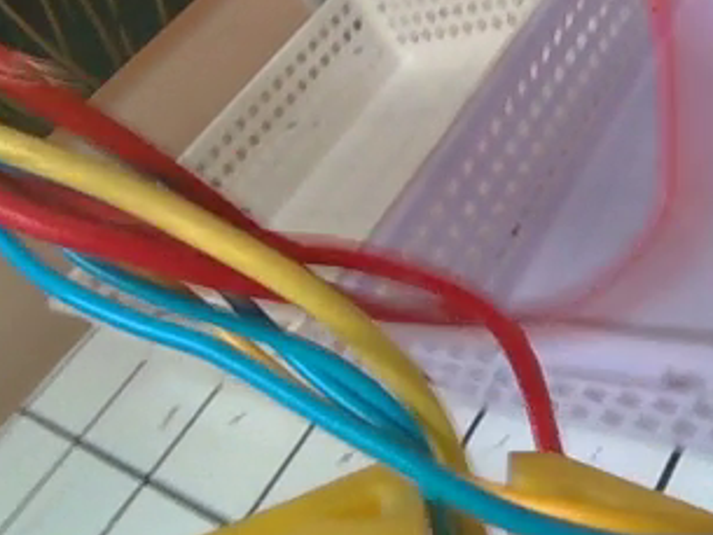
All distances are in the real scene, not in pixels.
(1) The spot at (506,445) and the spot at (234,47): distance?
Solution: Estimated: 59cm.
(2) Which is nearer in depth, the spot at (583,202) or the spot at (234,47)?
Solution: It looks like the spot at (583,202) is nearer.
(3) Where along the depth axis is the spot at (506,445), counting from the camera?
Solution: Depth: 40cm.
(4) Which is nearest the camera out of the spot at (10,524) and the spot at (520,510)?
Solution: Closer: the spot at (520,510)
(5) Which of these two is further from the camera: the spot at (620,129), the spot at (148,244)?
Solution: Farther: the spot at (620,129)
